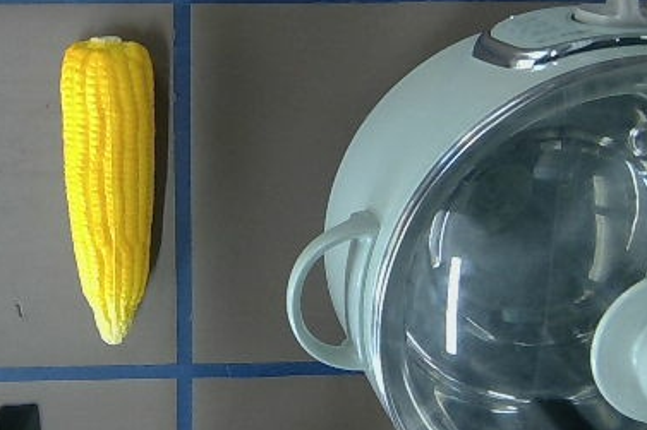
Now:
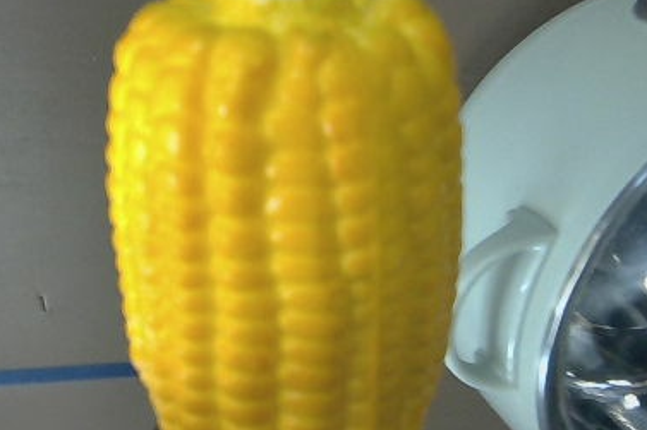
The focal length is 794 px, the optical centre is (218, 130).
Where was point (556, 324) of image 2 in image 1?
[380, 304]
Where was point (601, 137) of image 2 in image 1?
[416, 149]
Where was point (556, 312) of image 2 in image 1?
[378, 293]
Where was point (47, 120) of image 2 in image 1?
[15, 156]
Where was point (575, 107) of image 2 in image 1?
[408, 128]
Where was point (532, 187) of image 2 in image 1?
[373, 194]
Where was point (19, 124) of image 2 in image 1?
out of view
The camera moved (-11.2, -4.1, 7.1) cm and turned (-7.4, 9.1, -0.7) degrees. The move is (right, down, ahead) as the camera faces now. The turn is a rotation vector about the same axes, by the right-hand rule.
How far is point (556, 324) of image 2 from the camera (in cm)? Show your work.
Match in image 1: (380, 304)
Lens distortion: small
Without the rotation = (380, 304) rotated by (7.4, -9.1, 0.7) degrees = (248, 198)
Disparity in x = 248 - 556 = -308 px
Pixels from centre = 248 - 218 = 30 px
Depth = (focal length * move right - pixels from centre * move ahead) / disparity = (794 * (-11.2) - 30 * 7.1) / (-308) = (-8892.8 - 213) / (-308) = -9105.8 / (-308) = 29.6 cm
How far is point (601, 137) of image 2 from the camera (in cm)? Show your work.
Match in image 1: (416, 149)
Lens distortion: small
Without the rotation = (416, 149) rotated by (7.4, -9.1, 0.7) degrees = (287, 48)
Disparity in x = 287 - 601 = -314 px
Pixels from centre = 287 - 218 = 69 px
Depth = (focal length * move right - pixels from centre * move ahead) / disparity = (794 * (-11.2) - 69 * 7.1) / (-314) = (-8892.8 - 489.9) / (-314) = -9382.7 / (-314) = 29.9 cm
